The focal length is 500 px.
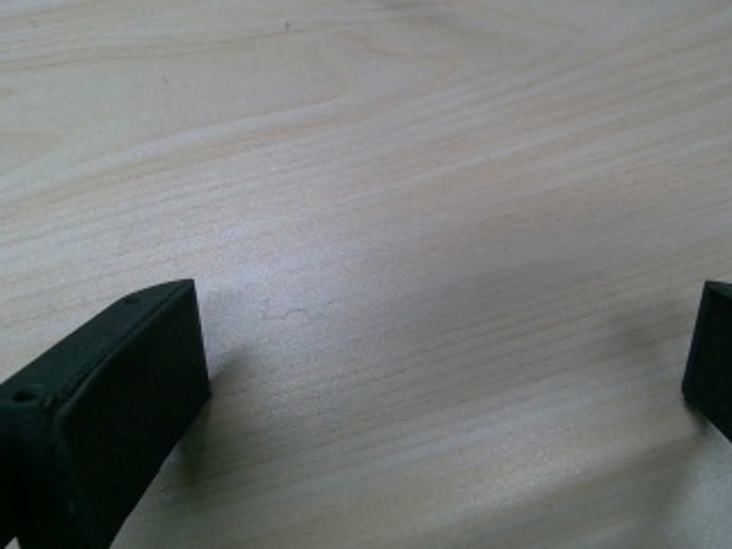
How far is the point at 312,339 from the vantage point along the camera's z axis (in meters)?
0.111

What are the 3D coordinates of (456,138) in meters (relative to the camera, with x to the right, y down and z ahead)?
(0.025, -0.037, 0.134)

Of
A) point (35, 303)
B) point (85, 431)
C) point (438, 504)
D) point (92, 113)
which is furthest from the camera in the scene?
point (92, 113)

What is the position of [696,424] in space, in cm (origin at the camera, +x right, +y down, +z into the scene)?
(6.8, 3.1, 9.7)

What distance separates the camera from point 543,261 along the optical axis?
0.116 metres

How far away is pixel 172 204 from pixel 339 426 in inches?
2.77

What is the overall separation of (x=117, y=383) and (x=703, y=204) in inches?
5.28

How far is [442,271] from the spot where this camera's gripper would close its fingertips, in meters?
0.009

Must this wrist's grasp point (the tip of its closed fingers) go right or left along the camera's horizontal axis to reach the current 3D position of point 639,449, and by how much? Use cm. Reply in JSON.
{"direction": "right", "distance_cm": 3.8}

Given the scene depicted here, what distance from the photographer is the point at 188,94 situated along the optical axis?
145mm

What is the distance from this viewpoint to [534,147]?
0.131 metres

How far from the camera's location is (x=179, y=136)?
0.455 ft

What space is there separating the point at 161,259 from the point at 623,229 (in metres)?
0.113

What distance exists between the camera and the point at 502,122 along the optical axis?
13.6cm

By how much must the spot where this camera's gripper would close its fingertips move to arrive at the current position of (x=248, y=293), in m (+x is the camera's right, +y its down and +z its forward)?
(-0.044, -0.003, 0.004)

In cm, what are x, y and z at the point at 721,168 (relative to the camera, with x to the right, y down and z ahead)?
(9.5, -2.8, 12.6)

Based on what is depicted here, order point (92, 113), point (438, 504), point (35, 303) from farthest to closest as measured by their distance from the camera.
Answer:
point (92, 113), point (35, 303), point (438, 504)

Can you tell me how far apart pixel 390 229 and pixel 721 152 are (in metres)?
0.094

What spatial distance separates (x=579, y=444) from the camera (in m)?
0.097

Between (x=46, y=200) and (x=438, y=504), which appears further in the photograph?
(x=46, y=200)

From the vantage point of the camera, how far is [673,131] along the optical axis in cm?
13.2

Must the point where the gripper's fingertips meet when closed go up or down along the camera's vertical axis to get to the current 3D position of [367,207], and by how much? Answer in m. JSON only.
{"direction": "up", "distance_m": 0.025}

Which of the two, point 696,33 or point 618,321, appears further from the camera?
point 696,33

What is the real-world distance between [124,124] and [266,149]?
0.041 m

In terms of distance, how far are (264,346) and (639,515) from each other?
0.083m

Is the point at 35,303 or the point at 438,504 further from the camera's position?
the point at 35,303

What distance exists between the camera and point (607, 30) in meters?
0.153
